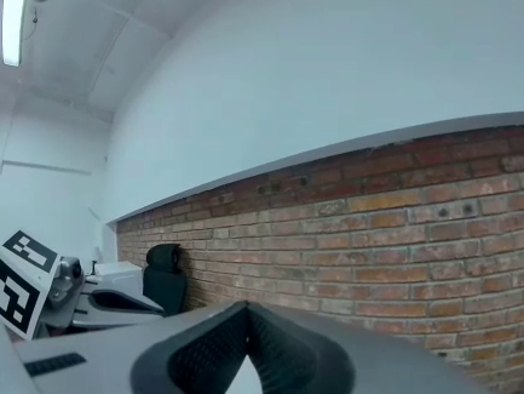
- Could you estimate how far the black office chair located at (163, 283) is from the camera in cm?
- 95.9cm from the camera.
